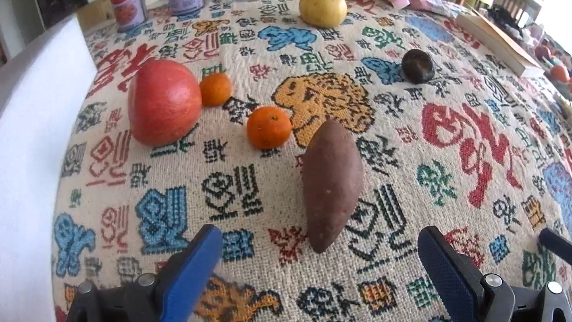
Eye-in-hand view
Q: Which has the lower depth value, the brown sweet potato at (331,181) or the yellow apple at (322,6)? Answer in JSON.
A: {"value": "brown sweet potato"}
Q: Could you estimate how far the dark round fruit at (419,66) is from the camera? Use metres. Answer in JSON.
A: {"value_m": 0.248}
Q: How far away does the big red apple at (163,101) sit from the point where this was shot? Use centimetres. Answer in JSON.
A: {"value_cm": 14.1}
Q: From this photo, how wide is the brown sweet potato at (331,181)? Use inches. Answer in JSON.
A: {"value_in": 1.4}
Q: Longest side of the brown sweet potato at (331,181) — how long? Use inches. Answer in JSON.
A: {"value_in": 3.1}
